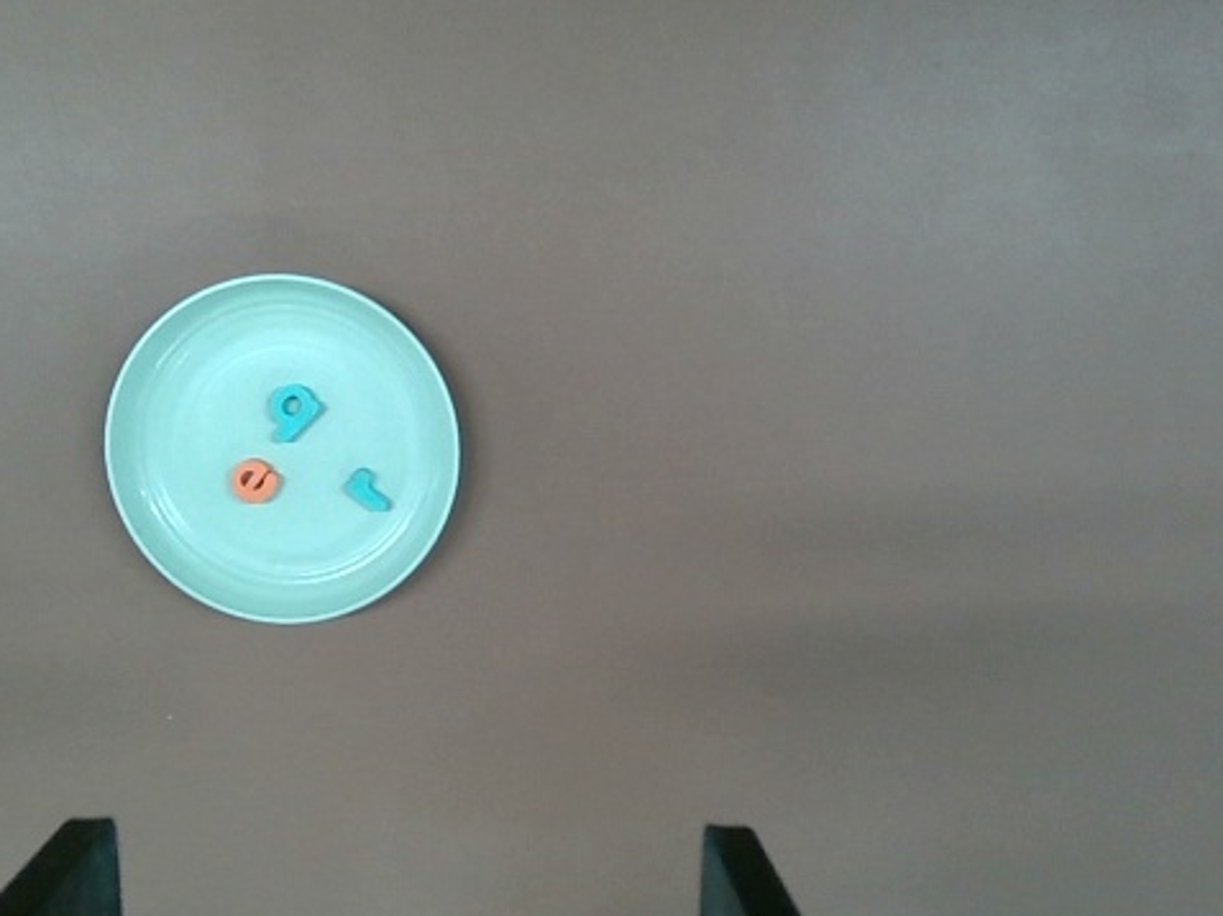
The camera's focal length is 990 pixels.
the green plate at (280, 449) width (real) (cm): 20.0
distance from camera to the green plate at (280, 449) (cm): 57.5
